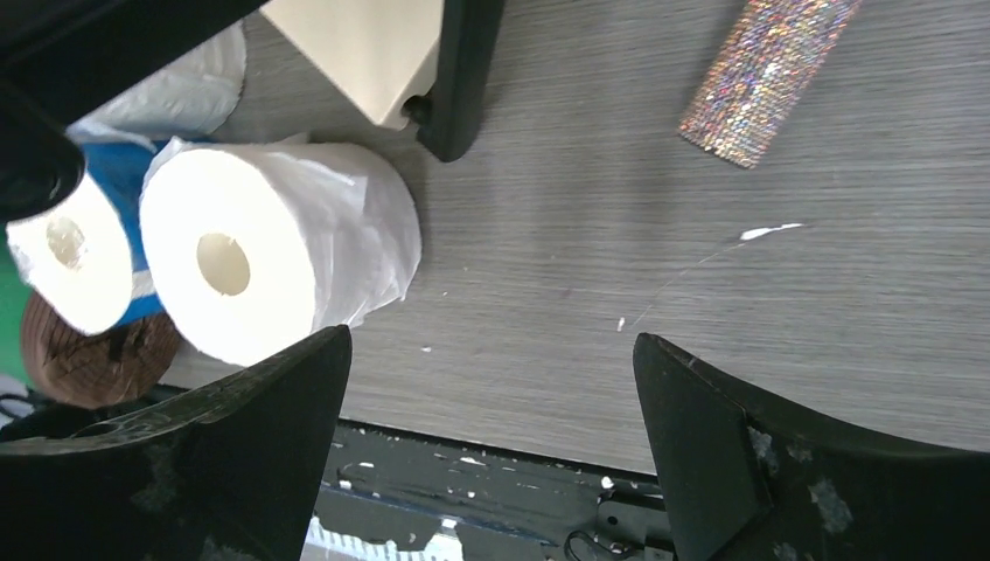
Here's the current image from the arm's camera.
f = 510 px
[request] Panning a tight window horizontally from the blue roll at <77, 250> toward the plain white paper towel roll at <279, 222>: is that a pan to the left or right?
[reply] Right.
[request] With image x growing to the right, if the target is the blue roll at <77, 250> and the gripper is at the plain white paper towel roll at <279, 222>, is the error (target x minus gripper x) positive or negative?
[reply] Negative.
